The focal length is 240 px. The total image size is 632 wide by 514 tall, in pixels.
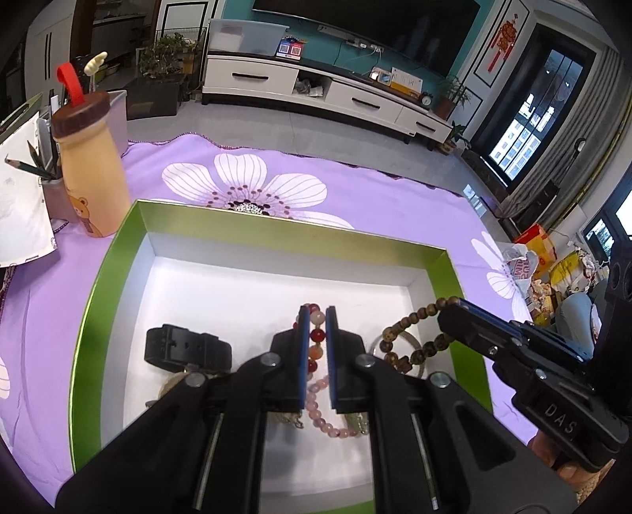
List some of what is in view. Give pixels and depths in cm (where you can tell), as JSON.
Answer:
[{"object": "pale pink bead string", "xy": [328, 425]}, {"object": "TV cabinet", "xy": [324, 91], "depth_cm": 145.7}, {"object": "black strap", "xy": [186, 348], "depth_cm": 10.9}, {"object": "pencil cup", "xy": [55, 194]}, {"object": "brown cap", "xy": [81, 116]}, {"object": "white floor", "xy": [221, 301], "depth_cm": 19.4}]

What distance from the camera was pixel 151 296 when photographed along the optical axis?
0.172 metres

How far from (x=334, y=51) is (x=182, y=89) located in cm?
115.0

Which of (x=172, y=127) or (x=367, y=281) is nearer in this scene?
(x=367, y=281)

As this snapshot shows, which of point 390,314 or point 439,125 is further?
point 439,125

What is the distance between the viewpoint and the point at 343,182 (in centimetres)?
36.2

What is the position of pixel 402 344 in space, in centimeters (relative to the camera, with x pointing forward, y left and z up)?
(21.8, -8.6, -9.4)

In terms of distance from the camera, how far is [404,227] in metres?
0.342

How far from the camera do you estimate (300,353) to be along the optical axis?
8.5cm

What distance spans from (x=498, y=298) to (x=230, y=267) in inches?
16.00

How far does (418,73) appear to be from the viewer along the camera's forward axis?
1.555m

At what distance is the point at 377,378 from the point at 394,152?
1.861m

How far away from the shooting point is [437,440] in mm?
47

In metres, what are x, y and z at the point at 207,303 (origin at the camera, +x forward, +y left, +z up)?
(0.188, 0.092, -0.044)

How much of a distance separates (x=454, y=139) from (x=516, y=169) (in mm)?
831

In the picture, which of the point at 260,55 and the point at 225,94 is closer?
the point at 260,55

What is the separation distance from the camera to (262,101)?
55.68 inches

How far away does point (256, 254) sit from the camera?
7.85 inches
